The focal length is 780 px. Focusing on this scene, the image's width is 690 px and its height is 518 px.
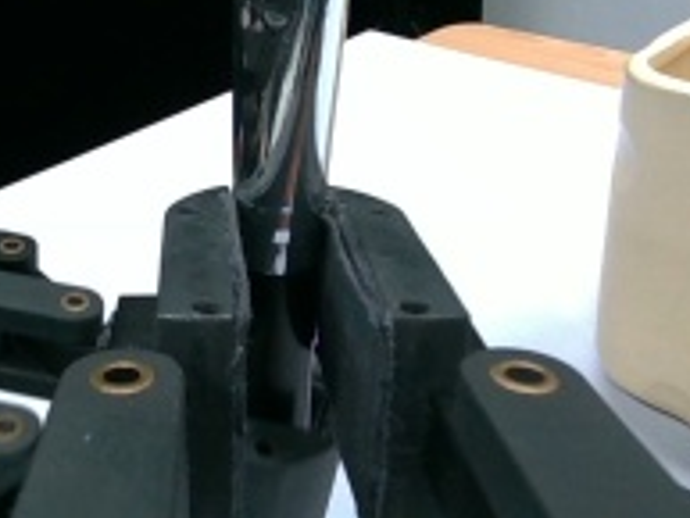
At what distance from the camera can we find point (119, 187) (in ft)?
1.332

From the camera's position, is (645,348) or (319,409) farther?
(645,348)

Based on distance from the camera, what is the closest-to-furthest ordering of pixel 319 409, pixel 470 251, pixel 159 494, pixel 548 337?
pixel 159 494 → pixel 319 409 → pixel 548 337 → pixel 470 251

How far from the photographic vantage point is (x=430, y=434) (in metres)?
0.078

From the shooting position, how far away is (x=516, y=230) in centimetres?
35.0

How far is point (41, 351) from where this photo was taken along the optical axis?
0.470 ft

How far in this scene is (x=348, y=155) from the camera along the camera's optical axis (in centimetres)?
41.8

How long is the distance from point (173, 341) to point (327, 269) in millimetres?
26

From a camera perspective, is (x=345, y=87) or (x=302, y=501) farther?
(x=345, y=87)

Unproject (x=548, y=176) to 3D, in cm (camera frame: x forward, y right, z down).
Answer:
(38.3, 9.3, -3.9)

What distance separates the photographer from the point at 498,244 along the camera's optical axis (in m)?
0.341

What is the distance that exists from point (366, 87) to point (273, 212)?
0.412 meters

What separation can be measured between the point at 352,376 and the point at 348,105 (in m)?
0.401

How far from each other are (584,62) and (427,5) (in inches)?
44.12

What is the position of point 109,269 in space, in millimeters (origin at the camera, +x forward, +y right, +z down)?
(343, -107, 5)

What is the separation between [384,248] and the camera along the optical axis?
0.087 metres

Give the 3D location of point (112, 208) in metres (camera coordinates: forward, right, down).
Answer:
(0.389, -0.120, -0.026)

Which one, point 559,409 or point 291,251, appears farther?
point 291,251

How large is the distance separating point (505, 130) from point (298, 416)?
1.137ft

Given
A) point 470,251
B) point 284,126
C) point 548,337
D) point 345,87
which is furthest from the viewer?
point 345,87

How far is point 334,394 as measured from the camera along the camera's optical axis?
0.302 feet

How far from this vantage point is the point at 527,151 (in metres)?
0.406

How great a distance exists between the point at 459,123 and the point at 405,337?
37.6 cm
